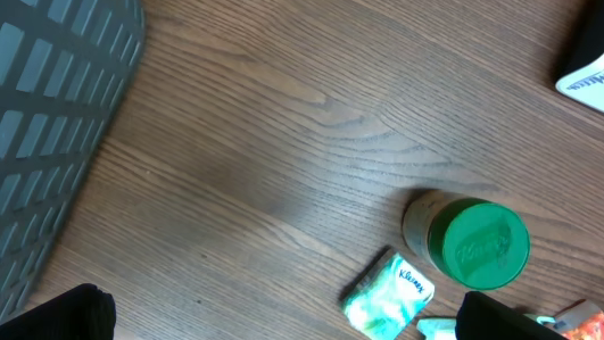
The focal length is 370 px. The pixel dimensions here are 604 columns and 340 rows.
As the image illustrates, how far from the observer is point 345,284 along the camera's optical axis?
0.35 m

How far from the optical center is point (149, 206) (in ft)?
1.10

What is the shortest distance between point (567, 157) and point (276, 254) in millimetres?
291

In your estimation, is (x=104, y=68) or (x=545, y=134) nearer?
(x=104, y=68)

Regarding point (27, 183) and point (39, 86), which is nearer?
point (39, 86)

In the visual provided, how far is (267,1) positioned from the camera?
335 millimetres

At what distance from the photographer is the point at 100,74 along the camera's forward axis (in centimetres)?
24.1

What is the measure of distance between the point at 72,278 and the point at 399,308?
30.3 cm

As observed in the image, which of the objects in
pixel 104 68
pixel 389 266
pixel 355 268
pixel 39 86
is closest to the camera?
pixel 39 86

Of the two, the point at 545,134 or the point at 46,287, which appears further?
the point at 545,134

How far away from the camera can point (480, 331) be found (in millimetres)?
87

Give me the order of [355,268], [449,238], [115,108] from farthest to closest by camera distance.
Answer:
[355,268] > [115,108] > [449,238]

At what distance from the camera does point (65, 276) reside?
1.089ft

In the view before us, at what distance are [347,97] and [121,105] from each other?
20.7cm

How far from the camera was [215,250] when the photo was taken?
341 mm

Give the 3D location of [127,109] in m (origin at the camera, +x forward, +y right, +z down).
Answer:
(0.329, -0.159, -0.055)

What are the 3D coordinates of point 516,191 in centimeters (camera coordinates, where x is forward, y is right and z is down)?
(36.1, 20.4, 2.1)

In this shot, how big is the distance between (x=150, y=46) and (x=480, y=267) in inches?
12.92

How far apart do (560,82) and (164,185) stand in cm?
36.8

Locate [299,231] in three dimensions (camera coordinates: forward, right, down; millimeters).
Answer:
(347, -3, 58)

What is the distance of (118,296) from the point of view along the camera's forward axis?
0.34 meters

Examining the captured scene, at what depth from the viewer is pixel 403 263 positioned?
32.8cm

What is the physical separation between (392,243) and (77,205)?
298 mm
